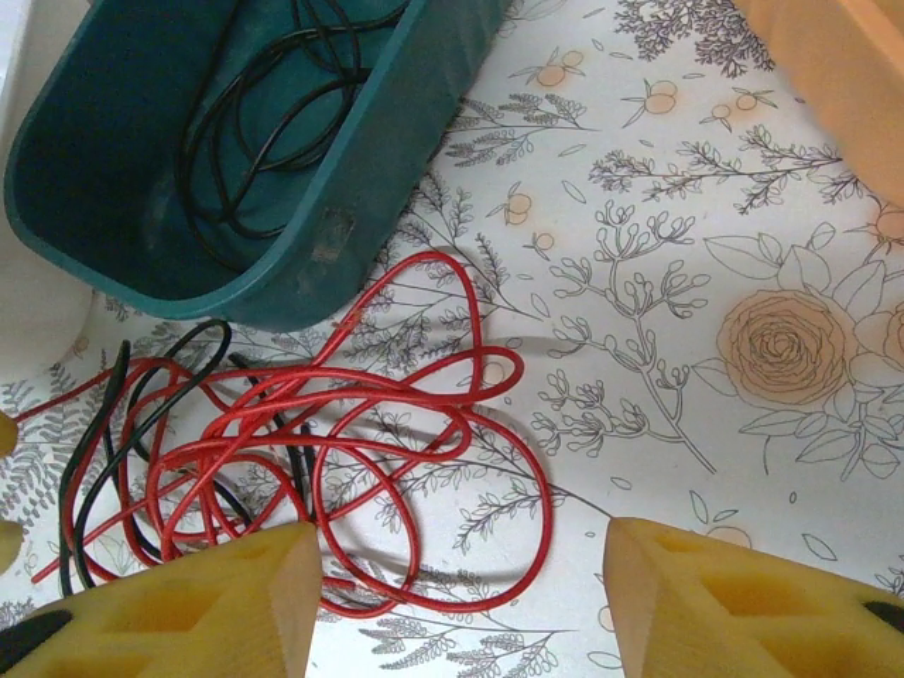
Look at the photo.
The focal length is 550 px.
**If this photo were cut into a left photo and a right photo, which one, right or left, would the orange plastic tray @ (839, 48) mostly be missing from?**
Left

**If you covered the half of the photo that does show the part of the orange plastic tray @ (839, 48), which half would stay visible, right or left?**
Left

